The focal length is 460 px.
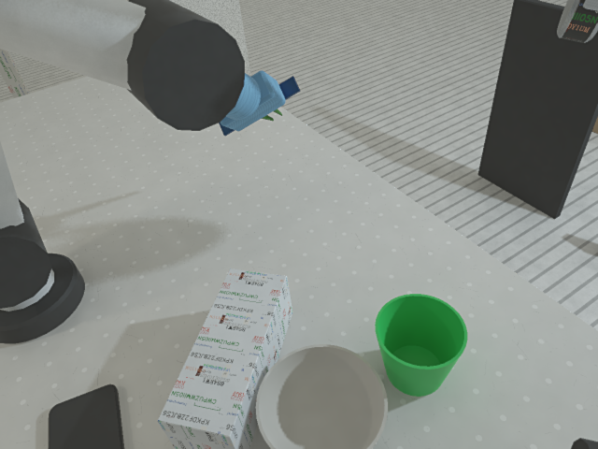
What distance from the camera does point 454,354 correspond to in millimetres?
471

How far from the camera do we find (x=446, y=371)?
1.475 feet

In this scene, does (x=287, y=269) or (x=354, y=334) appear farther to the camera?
(x=287, y=269)

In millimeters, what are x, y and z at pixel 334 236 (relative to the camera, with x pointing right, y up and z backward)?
(52, -17, -687)

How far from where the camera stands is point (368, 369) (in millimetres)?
471

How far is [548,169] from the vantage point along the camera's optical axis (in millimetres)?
1692

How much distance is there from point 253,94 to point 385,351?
0.34m

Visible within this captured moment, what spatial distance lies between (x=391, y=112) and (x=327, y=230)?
6.357ft

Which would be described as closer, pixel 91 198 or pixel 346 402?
pixel 346 402

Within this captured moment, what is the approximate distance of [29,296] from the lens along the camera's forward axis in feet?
1.86

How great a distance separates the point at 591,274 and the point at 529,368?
1284 mm

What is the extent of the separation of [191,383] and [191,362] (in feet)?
0.08

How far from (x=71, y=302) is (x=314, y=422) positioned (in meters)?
0.36

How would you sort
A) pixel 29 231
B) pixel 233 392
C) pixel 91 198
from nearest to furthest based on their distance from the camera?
pixel 233 392 < pixel 29 231 < pixel 91 198

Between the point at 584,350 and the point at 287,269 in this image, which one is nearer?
the point at 584,350

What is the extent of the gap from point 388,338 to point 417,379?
2.54 inches

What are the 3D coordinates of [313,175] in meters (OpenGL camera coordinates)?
(0.025, 0.086, -0.806)

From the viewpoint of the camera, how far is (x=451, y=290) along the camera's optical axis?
1.945 feet

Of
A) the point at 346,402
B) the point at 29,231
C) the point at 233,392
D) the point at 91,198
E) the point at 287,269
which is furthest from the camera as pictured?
the point at 91,198

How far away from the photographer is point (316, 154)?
0.85 m

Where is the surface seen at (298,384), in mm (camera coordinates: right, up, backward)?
(-1, -173, -498)

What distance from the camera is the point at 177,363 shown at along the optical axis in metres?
0.55

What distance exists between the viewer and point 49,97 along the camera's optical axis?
1.15m
